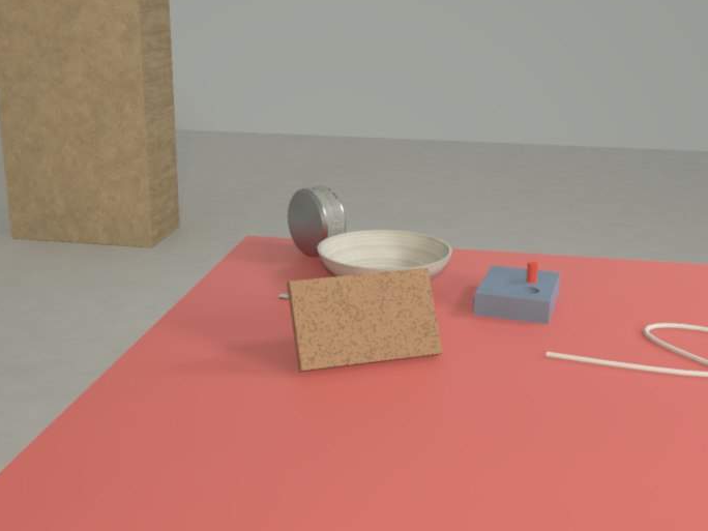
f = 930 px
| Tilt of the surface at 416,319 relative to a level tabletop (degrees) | 59° |
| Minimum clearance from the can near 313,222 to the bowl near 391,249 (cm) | 0.7 centimetres |
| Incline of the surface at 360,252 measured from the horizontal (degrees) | 42° |
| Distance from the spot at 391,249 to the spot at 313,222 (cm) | 10.1 centimetres |
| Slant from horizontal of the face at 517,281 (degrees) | 0° |
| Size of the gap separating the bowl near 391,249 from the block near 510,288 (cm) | 4.5 centimetres |
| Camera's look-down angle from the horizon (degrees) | 18° |
